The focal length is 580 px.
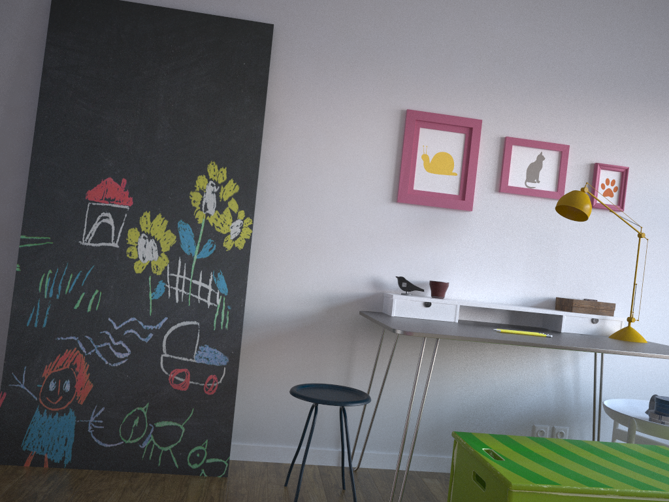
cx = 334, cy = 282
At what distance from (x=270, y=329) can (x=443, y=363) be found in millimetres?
854

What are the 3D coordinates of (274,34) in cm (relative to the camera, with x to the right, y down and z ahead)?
(-27, -114, 266)

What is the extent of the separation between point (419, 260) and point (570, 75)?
1.18m

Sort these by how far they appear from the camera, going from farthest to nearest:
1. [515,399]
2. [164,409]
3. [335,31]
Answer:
[515,399], [335,31], [164,409]

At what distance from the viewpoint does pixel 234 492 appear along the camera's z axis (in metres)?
2.33

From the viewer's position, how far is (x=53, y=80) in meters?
2.48

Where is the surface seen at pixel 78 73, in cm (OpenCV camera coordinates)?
(-110, -90, 250)

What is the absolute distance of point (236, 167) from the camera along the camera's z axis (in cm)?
256

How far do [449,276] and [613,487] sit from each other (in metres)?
1.37

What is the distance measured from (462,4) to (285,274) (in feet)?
5.06

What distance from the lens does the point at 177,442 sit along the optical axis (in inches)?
97.0

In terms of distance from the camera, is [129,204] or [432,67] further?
[432,67]

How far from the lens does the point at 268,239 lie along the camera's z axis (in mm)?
2692

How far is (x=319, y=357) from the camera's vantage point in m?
2.74

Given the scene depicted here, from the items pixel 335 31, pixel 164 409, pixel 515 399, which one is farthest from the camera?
pixel 515 399

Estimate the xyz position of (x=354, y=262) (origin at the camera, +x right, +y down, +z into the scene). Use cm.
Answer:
(9, -10, 275)

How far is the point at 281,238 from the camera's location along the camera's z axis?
270cm

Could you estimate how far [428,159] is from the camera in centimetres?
277

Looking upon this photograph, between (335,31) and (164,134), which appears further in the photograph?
(335,31)

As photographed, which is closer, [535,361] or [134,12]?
[134,12]

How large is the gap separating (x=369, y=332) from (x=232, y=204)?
874 mm

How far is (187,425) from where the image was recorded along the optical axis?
2.47 metres

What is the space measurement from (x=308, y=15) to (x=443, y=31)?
2.14ft
